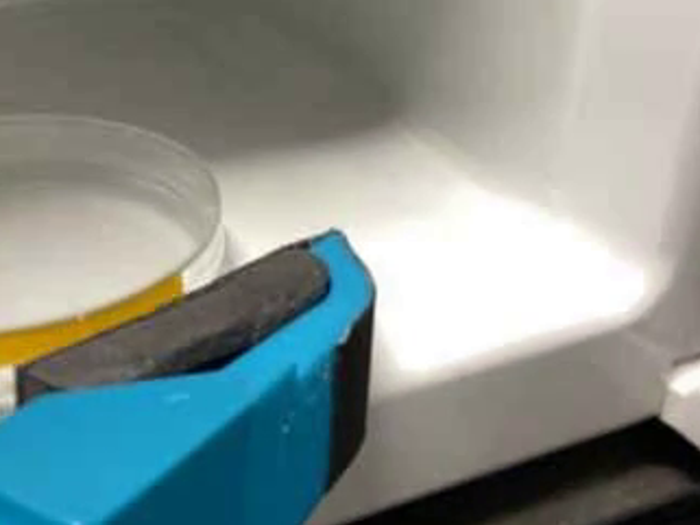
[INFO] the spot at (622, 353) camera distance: 242 millimeters
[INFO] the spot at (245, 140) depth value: 314 millimeters
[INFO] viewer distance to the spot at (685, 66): 212 millimeters
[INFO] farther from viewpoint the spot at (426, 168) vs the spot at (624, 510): the spot at (426, 168)
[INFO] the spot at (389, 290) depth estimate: 238 millimeters
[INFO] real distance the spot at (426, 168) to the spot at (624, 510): 106 millimeters
